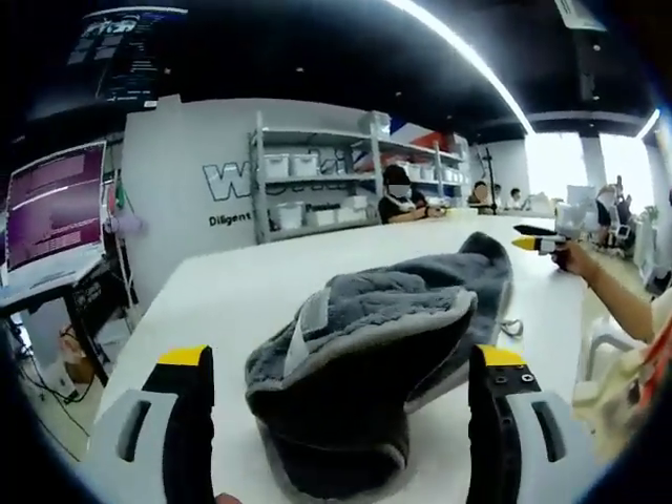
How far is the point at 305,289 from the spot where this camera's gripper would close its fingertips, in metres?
0.30

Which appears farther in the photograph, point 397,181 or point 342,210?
point 342,210

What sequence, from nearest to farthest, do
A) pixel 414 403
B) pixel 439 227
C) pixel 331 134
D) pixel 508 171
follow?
pixel 414 403 < pixel 439 227 < pixel 331 134 < pixel 508 171

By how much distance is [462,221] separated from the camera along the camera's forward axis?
4.553ft

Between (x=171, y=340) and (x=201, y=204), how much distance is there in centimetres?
256.4

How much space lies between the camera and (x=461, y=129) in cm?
413.3

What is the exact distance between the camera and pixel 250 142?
246.6cm

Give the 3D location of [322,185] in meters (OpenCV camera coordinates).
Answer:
(-0.246, -0.946, 3.093)

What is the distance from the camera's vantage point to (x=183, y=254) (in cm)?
217.0

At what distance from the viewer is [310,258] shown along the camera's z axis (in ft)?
2.23

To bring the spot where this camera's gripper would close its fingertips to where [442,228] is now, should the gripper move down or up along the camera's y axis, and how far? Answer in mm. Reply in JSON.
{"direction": "up", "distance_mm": 172}

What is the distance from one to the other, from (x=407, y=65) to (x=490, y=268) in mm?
3061

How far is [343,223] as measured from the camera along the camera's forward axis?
2.64 metres

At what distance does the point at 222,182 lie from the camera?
92.83 inches

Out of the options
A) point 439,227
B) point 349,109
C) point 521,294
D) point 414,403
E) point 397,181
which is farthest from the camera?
point 349,109

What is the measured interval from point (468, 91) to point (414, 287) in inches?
161.08

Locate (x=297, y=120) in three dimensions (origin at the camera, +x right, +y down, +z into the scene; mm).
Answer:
(-607, -1877, 2757)

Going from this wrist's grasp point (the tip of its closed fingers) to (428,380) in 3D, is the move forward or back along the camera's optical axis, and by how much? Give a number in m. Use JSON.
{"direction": "forward", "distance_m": 0.027}

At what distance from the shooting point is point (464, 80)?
224.0 cm

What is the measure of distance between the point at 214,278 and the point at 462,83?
3.94 metres

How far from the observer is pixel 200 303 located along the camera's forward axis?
0.36 meters

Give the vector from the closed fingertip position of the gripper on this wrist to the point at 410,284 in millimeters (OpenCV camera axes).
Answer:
(90, -10, 143)

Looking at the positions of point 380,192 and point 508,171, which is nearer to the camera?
point 380,192

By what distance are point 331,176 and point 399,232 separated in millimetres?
1597

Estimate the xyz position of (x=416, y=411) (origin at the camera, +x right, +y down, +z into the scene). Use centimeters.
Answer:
(5.6, 11.7, 12.5)

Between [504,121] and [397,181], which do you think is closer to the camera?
[397,181]

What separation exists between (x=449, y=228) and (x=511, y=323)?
0.96 m
